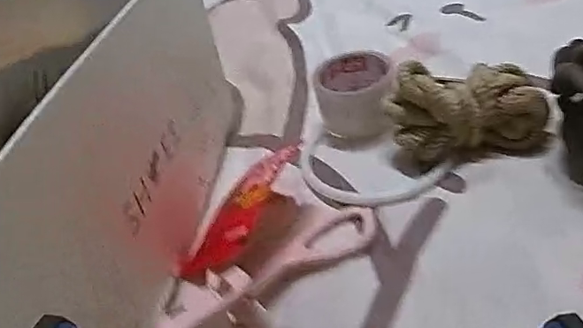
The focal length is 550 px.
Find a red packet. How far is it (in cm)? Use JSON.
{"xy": [244, 207], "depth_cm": 22.9}
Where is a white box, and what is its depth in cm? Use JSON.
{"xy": [81, 219], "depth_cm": 17.1}
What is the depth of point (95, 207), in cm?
18.0
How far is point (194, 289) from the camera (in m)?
0.239
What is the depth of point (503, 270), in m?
0.201
